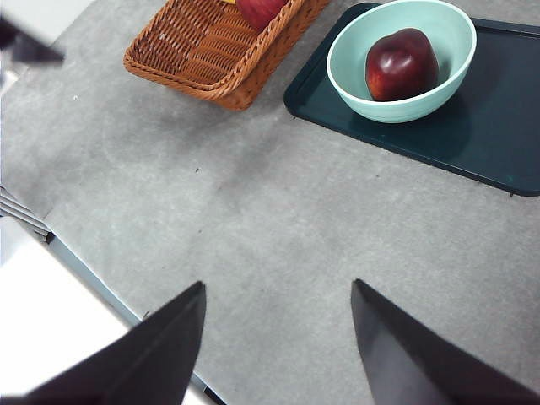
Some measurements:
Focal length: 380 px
up/down move to align with the dark tray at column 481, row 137 (tool frame): Up: 7 millimetres
the teal bowl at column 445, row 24 vertical misalignment, end effector frame: Up: 95 millimetres
approach-axis distance from the jaw tips to the dark tray: 213 millimetres
fingertip-to-teal bowl lateral offset: Right: 145 millimetres
camera range to the teal bowl: 331 millimetres
the dark tray left or right of hand: Right
